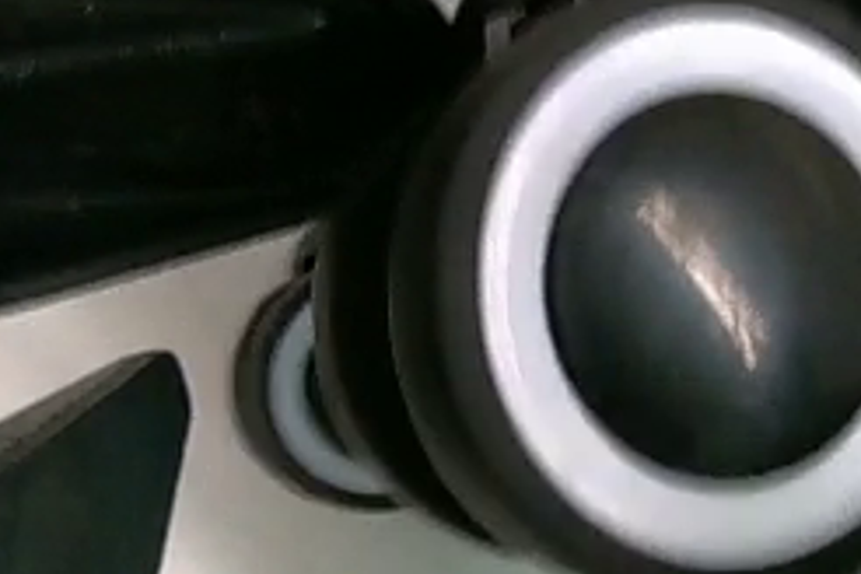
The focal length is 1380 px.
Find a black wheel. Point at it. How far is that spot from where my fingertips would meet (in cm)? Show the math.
Where the fingertips would meet: pixel (558, 377), depth ≈ 14.9 cm
Black wheel: pixel (288, 432), depth ≈ 31.4 cm
Ahead = object depth - fingertip depth = 31.4 - 14.9 = 16.5 cm
Right of the fingertips ≈ -6.8 cm
Down from the fingertips ≈ 3.4 cm
Total distance = sqrt(ahead^2 + right^2 + down^2) = sqrt(16.5^2 + (-6.8)^2 + 3.4^2) = 18.2 cm
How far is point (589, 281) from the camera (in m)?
0.117
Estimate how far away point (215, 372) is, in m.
0.317
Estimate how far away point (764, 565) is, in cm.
11.6
